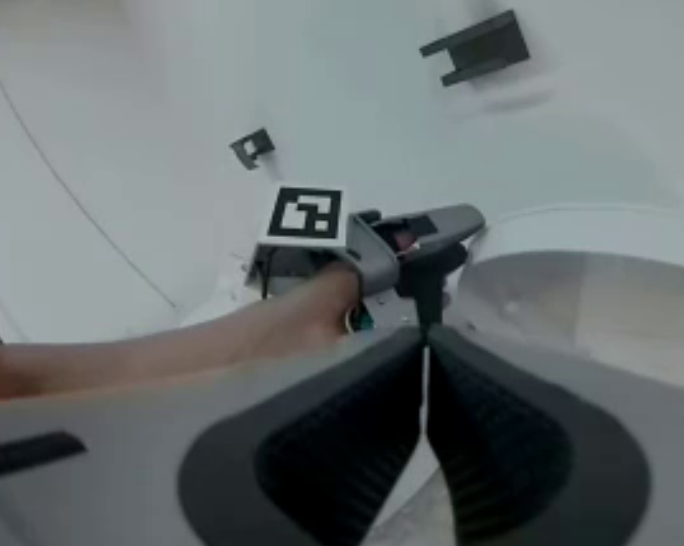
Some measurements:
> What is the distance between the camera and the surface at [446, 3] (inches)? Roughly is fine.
It's 21in away.
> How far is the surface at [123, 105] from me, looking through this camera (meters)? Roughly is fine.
2.18m, roughly.
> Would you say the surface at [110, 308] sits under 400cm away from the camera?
Yes
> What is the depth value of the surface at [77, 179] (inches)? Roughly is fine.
Close to 84in.
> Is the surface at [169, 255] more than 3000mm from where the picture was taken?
No
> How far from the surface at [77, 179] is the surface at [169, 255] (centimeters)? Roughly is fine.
Close to 71cm.
